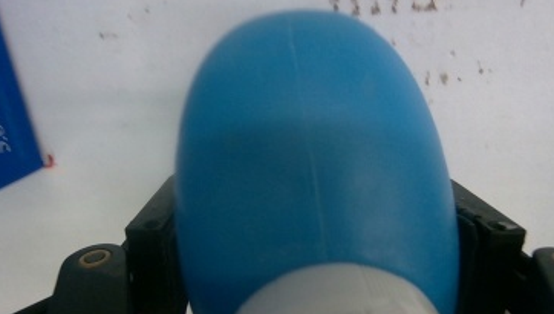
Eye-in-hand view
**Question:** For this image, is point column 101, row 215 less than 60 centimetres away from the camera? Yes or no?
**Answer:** yes

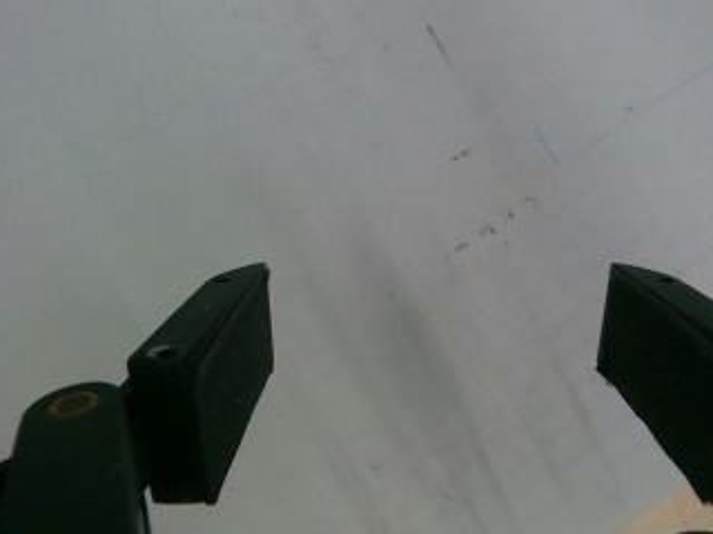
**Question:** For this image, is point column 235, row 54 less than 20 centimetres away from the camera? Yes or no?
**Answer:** yes

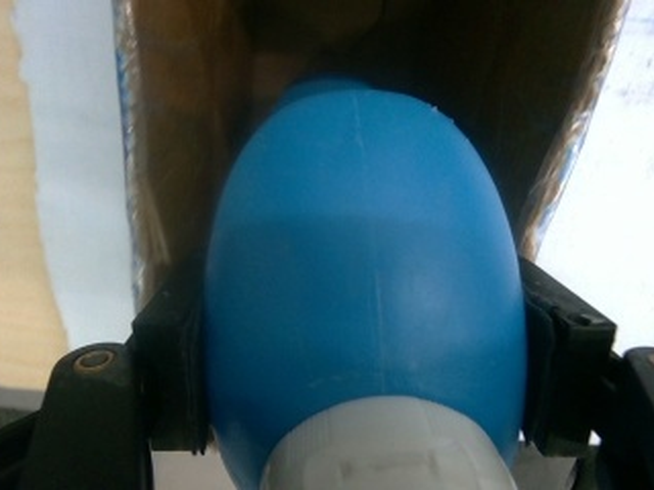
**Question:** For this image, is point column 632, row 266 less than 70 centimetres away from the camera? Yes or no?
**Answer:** yes

